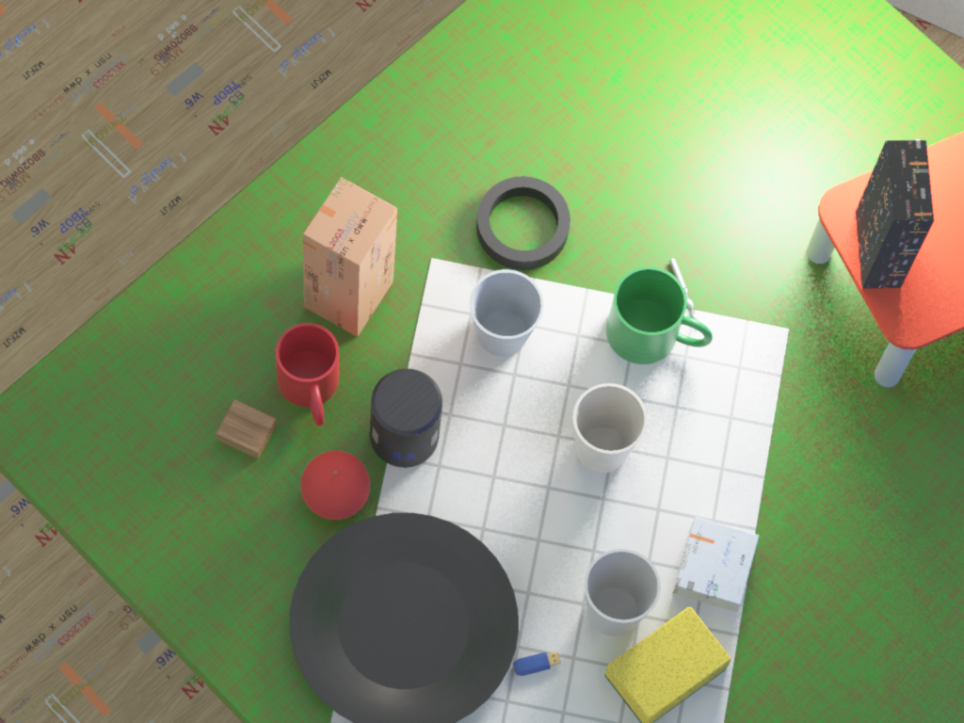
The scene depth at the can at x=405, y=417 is 290 cm.
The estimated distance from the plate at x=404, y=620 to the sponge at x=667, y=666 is 28 cm.
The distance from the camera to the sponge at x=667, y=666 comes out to 289 cm.
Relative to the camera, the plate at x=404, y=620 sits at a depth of 293 cm.
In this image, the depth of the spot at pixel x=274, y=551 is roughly 296 cm.
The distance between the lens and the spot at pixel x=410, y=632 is 293 cm.
